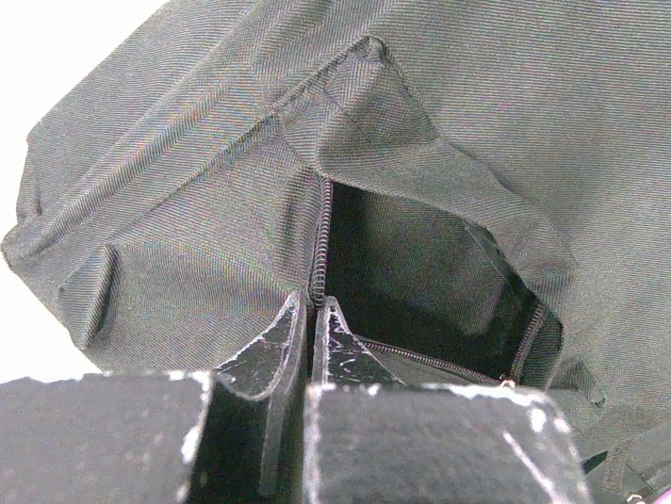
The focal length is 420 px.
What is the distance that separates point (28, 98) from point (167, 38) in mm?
206

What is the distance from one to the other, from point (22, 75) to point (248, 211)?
27.2cm

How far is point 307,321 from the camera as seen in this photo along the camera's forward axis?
11.9 centimetres

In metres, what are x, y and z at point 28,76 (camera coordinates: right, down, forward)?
(-0.232, -0.133, 0.312)

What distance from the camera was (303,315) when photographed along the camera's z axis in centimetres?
12.0

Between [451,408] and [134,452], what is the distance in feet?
0.078

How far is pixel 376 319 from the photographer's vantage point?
199 millimetres

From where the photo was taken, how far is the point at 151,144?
0.177m

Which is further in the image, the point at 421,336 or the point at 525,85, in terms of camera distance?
the point at 421,336

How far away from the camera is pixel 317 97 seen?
0.554ft

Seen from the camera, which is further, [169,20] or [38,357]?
[38,357]

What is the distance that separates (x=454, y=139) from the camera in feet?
0.565

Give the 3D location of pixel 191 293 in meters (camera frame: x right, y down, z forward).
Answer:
(-0.063, 0.018, 0.182)

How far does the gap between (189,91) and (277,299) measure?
0.315ft

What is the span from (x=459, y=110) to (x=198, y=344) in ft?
0.491

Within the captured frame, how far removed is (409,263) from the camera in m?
0.195

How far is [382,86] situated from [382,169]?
0.033 meters

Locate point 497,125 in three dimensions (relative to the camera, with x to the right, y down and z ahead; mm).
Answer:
(66, -52, 169)

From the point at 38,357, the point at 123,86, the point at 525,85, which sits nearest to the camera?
the point at 525,85

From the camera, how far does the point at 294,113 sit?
0.169 metres

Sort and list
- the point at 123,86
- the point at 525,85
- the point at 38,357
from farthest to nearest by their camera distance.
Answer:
the point at 38,357 → the point at 123,86 → the point at 525,85

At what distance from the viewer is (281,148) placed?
170 mm

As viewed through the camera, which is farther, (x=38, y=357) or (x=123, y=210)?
(x=38, y=357)
